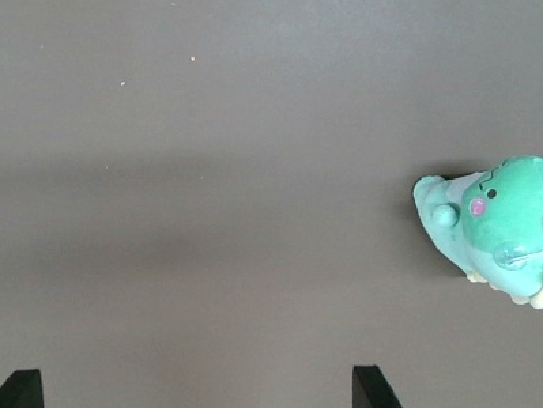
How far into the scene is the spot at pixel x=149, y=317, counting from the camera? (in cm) It's roughly 64.0cm from the lens.
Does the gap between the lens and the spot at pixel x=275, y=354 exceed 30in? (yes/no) No
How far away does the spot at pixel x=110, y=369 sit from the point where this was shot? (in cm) The spot at pixel x=110, y=369 sits about 65.4cm away.
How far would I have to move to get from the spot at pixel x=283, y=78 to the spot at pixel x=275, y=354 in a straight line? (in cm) Looks like 33.4cm.
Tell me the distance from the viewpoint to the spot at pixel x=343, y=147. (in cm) It's about 60.1cm away.
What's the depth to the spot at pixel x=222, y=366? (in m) That's 0.659m.
